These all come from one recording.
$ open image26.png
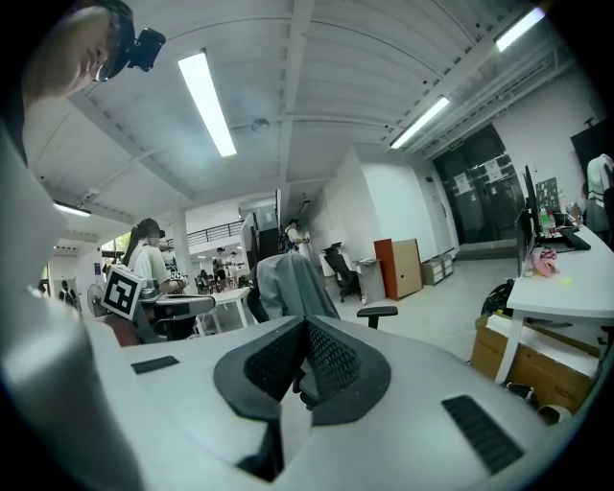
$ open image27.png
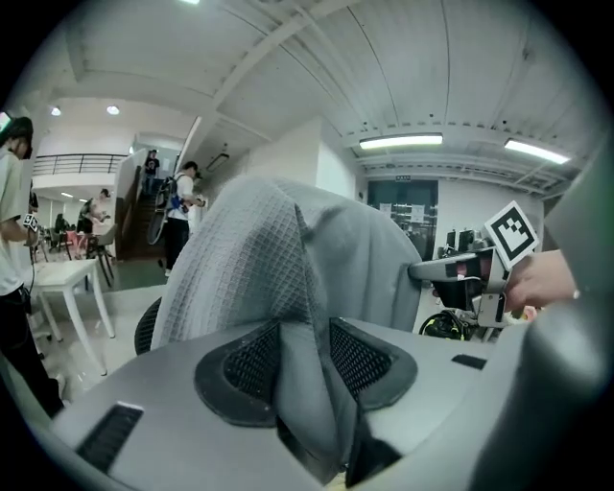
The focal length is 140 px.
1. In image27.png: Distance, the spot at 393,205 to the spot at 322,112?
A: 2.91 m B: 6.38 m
A
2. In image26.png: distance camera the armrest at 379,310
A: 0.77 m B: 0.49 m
A
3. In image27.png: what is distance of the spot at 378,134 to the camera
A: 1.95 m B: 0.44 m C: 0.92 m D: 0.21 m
A
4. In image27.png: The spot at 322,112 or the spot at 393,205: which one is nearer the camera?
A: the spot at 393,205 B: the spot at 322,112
B
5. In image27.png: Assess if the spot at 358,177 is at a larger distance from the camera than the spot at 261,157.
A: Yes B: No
A
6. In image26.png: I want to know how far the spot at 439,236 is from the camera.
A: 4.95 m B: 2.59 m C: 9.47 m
B
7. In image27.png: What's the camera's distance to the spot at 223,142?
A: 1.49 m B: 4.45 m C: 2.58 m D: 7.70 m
C
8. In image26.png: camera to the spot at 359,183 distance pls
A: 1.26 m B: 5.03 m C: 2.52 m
C
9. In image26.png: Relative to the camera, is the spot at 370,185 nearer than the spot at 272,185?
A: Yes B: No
A
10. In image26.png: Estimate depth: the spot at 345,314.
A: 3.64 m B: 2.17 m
B
